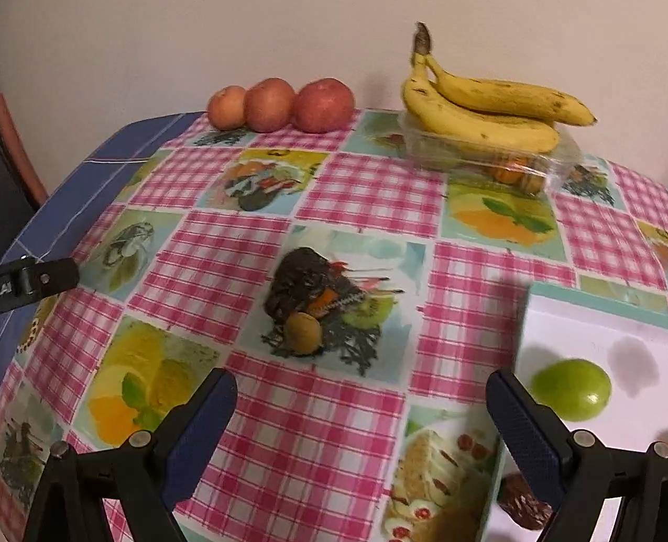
Depth of the surface at (326,35) minus depth of the surface at (310,387) in centimetres? Number only.
17.1
Depth of the surface at (316,387) minus depth of the surface at (331,503) in centimetres? Number only.
4.5
Depth of the surface at (464,234) minus depth of the surface at (279,478) in centimetres? Number only.
8.9
What's the depth to the surface at (350,18) in centimetres? Number only.
33.2
how far apart the surface at (350,18) and the surface at (310,387)
(in centimetres) Number only.
43.5
Next, the distance between the surface at (326,35) and the surface at (331,503). (in centimetres) Number only.
50.7
Please give distance of the surface at (279,478) from the surface at (316,387). (in centimetres) Number only.
6.2
